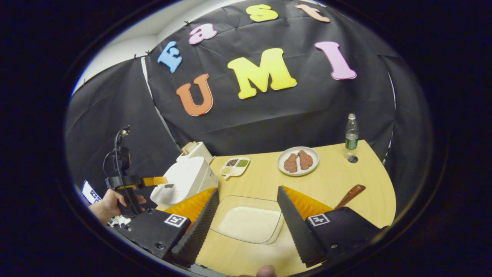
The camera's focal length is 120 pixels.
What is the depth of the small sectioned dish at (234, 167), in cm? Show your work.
Physical size ≈ 16.7 cm
Edge pixels: (220, 170), (249, 163)
Apparent size = √((249 − 220)² + (170 − 163)²) = 30 px
Distance from the camera = focal length × physical size / apparent size = 120 × 16.7 / 30 = 66.8 cm
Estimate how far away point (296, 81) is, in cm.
57.1
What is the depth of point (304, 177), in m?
0.443
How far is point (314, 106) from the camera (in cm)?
59.1
